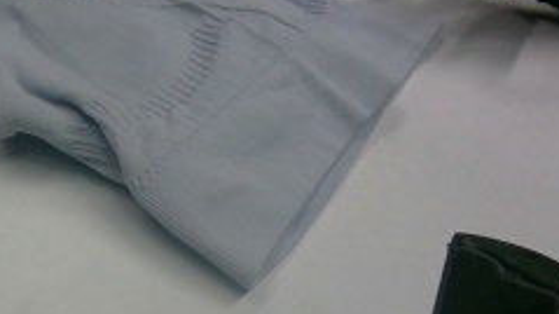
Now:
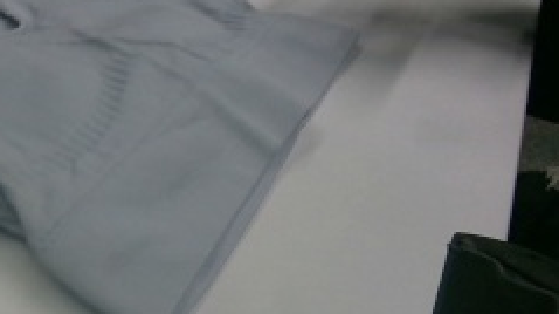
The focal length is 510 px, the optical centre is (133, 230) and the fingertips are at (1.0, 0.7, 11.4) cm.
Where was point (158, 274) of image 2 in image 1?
[251, 222]
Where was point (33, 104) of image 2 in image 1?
[127, 57]
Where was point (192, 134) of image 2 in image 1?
[284, 97]
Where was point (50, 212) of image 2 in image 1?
[148, 152]
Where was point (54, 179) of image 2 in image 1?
[151, 124]
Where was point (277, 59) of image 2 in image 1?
[359, 42]
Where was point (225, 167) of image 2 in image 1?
[314, 131]
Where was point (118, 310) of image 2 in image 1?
[213, 250]
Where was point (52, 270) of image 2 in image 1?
[148, 208]
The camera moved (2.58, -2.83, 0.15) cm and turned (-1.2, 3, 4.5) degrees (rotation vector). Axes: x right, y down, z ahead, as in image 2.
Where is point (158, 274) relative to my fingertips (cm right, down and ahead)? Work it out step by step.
In image 1: (251, 222)
Lens distortion: small
With the camera's turn undone = (251, 222) rotated by (1.2, -3, -4.5) degrees = (222, 203)
Shift in y = 203 − 274 = -71 px
Pixels from centre = 203 − 230 = -27 px
Depth = (focal length × move down − pixels from centre × move ahead) ÷ shift = (510 × (-2.83) − (-27) × 0.15) ÷ (-71) = (-1443.3 − (-4.05)) ÷ (-71) = -1439.25 ÷ (-71) = 20.3 cm
Right of the camera = (x − centre x) × depth ÷ focal length = (158 − 133) × 20.3 ÷ 510 = 1.0 cm
Down from the camera = (y − centre y) × depth ÷ focal length = (274 − 230) × 20.3 ÷ 510 = 1.8 cm
Offset = (right, down, depth) − fingertips = (1.0, 1.8, 20.3) − (1.0, 0.7, 11.4) = (0.0, 1.1, 8.9) cm
Between the fingers? no
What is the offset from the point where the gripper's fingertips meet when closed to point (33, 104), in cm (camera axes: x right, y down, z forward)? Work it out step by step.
In image 1: (127, 57)
Lens distortion: small
With the camera's turn undone = (127, 57) rotated by (1.2, -3, -4.5) degrees = (86, 47)
Shift in y = 47 − 104 = -57 px
Pixels from centre = 47 − 230 = -183 px
Depth = (focal length × move down − pixels from centre × move ahead) ÷ shift = (510 × (-2.83) − (-183) × 0.15) ÷ (-57) = (-1443.3 − (-27.45)) ÷ (-57) = -1415.85 ÷ (-57) = 24.8 cm
Right of the camera = (x − centre x) × depth ÷ focal length = (33 − 133) × 24.8 ÷ 510 = -4.9 cm
Down from the camera = (y − centre y) × depth ÷ focal length = (104 − 230) × 24.8 ÷ 510 = -6.1 cm
Offset = (right, down, depth) − fingertips = (-4.9, -6.1, 24.8) − (1.0, 0.7, 11.4) = (-5.9, -6.8, 13.4) cm
Between the fingers? no
